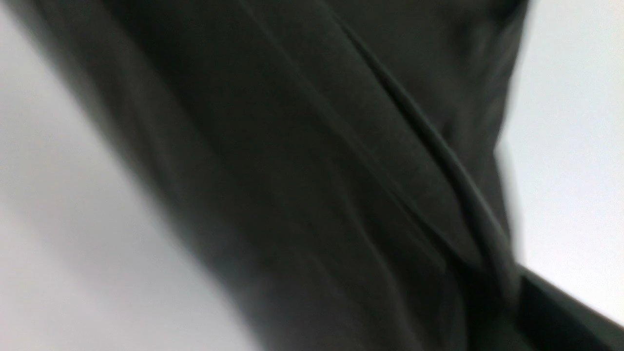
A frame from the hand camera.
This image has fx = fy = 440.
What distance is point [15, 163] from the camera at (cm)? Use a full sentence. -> The distance between the lens and point [15, 163] is 23 cm.
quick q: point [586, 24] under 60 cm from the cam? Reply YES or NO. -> YES.
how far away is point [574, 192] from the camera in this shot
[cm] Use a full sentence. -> The distance from the camera to point [574, 192] is 36 cm.
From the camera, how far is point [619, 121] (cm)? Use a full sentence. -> The distance between the lens and point [619, 121] is 36 cm.
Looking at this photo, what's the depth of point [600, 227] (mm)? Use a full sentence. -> Point [600, 227] has a depth from the camera of 374 mm.
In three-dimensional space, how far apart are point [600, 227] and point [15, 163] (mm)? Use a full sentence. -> From point [600, 227] to point [15, 163] it is 424 mm.
